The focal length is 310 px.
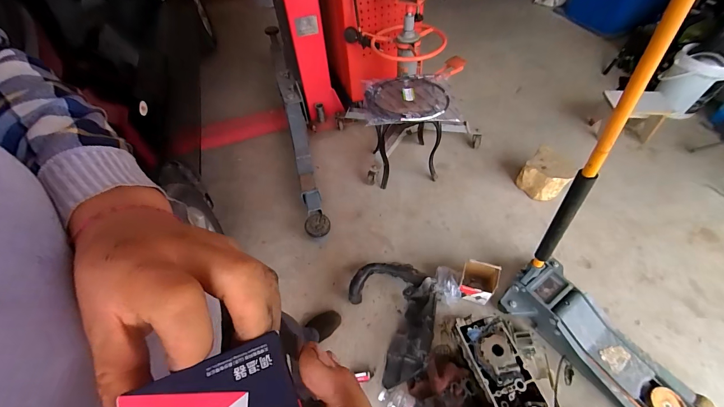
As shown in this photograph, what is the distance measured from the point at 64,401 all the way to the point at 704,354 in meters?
1.81

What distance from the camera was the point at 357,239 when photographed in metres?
1.55

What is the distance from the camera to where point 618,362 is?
1098mm

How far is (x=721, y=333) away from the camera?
118.5cm

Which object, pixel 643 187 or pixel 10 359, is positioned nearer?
pixel 10 359

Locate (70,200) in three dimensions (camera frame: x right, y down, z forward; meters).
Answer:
(-0.190, -0.002, 0.205)

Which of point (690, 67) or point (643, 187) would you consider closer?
point (643, 187)

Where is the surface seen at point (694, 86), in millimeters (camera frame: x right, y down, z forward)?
(1902, -673, 1797)

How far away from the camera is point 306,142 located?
5.715 ft

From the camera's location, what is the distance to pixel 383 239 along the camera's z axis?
1.50 m

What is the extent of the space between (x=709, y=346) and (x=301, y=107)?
2.16m

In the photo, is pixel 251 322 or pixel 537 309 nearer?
pixel 251 322

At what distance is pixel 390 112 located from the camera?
1.33m

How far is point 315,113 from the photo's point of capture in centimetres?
198.5

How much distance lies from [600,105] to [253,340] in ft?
7.97

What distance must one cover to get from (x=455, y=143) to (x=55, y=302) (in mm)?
1827

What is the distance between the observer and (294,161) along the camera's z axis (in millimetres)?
1747

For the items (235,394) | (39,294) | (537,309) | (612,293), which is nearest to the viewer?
(235,394)

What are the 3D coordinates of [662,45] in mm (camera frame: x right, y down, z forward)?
(605, -317, 631)

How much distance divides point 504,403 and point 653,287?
0.88m

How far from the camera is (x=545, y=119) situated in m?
2.00

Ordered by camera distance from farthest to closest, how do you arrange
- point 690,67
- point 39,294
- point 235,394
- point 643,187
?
point 690,67 > point 643,187 > point 39,294 > point 235,394

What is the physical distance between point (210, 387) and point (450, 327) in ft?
4.11
